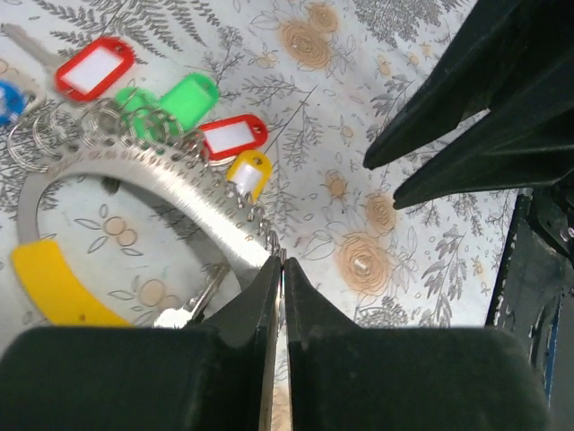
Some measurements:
### In the image, is the yellow key seen at (249, 171) up or down from the red tag seen at (88, 74)?
down

### Is the red tag seen at (88, 74) more than 0.06m wide? True or false?
false

### Which way must the red tag seen at (88, 74) move to reach the yellow key seen at (249, 171), left or right?
right

